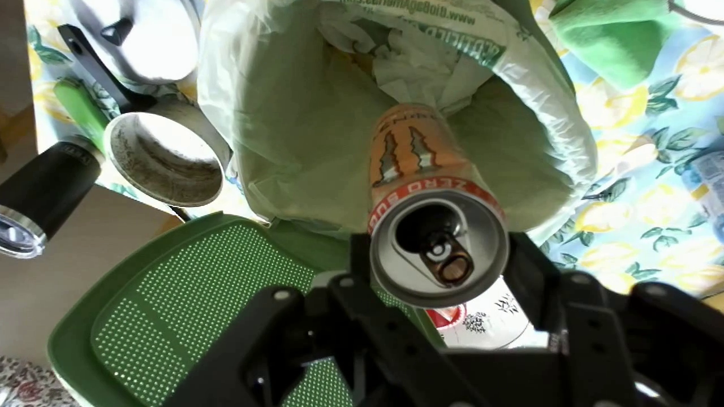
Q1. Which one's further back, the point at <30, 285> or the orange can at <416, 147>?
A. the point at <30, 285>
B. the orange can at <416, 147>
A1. A.

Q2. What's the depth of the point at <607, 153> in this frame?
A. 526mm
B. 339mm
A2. A.

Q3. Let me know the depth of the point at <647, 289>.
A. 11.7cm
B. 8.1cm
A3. A.

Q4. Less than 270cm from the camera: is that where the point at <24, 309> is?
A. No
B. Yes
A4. B.

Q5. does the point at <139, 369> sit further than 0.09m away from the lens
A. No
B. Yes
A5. B.

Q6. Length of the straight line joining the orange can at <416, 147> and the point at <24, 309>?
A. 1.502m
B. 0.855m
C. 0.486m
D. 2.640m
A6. A.

